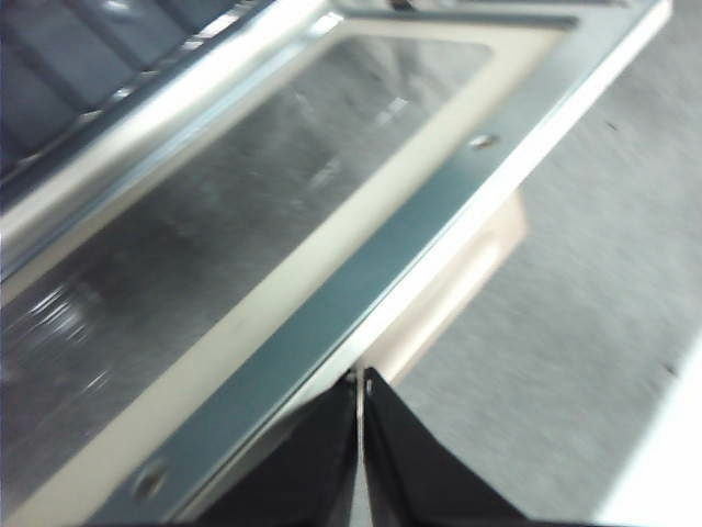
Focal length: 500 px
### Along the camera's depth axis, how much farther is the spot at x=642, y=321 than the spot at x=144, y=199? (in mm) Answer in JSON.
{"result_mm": 82}

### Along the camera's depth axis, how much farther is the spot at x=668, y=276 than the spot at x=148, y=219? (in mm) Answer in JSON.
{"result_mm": 104}

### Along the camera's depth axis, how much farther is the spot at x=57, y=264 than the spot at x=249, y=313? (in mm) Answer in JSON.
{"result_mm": 79}

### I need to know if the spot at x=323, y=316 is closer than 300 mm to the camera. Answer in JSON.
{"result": true}

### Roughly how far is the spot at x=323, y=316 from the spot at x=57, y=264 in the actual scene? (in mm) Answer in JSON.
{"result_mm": 157}

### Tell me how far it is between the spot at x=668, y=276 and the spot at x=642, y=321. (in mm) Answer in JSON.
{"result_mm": 38}

